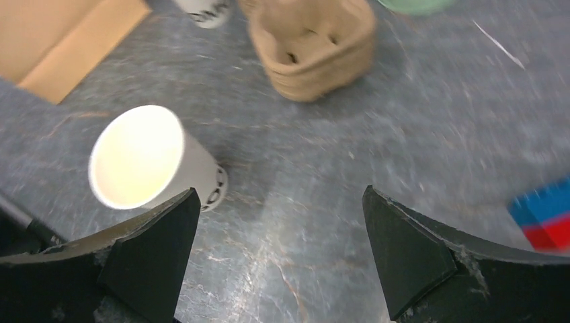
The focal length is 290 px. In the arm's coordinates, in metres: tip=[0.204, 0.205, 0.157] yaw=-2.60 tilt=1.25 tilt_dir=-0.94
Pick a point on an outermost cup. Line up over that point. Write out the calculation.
Outermost cup: pixel (151, 161)
Where the gripper would land: (323, 229)
Gap right in the picture ~ -0.124 m
Gap up in the picture ~ 0.048 m
Picture right, in the arm's axes = (cos(yaw), sin(yaw)) = (cos(-2.60), sin(-2.60)) = (-0.857, -0.516)
Picture up, in the arm's axes = (-sin(yaw), cos(yaw)) = (0.516, -0.857)
Move = gap right * picture right + gap up * picture up = -0.124 * (-0.857, -0.516) + 0.048 * (0.516, -0.857) = (0.131, 0.023) m
Target = tip + move = (0.204, 0.205) + (0.131, 0.023) = (0.335, 0.228) m
Distance to move = sqrt(0.131**2 + 0.023**2) = 0.133 m
Lined up already (within 0.02 m)? 0.133 >= 0.02, so no
